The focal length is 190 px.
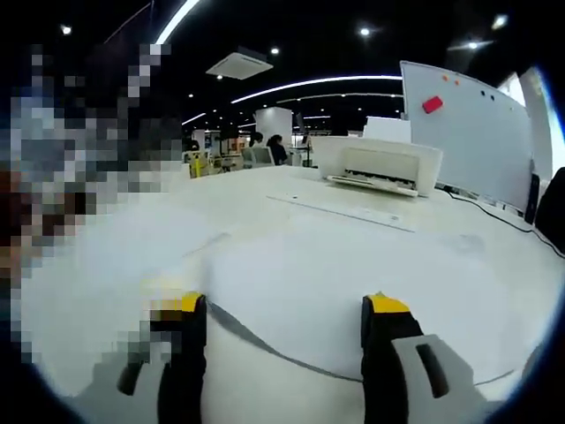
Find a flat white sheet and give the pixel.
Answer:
(353,283)

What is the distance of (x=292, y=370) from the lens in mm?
70

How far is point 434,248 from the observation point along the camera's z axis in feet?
0.565

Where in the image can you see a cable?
(499, 216)

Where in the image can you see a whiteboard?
(476, 124)

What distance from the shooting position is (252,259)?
0.172m

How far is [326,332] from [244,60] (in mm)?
3530

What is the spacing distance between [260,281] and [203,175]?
263.8 cm

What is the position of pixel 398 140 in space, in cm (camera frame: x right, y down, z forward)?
(48.6, -30.9, 62.9)

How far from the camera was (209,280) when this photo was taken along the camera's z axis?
5.47 inches

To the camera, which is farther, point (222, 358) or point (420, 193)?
point (420, 193)

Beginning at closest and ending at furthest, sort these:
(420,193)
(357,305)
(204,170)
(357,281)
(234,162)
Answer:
1. (357,305)
2. (357,281)
3. (420,193)
4. (204,170)
5. (234,162)

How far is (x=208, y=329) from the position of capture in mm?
93

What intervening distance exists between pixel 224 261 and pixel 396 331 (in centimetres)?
15.3

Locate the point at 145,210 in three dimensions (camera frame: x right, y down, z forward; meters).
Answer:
(-0.289, -0.007, 0.311)

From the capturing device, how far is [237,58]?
7.216 ft

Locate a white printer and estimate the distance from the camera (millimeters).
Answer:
(375, 162), 510 millimeters

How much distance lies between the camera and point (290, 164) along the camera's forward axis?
10.995 feet

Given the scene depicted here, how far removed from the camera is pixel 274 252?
18.5 centimetres

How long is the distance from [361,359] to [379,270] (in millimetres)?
93

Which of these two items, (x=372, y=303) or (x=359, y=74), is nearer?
(x=372, y=303)
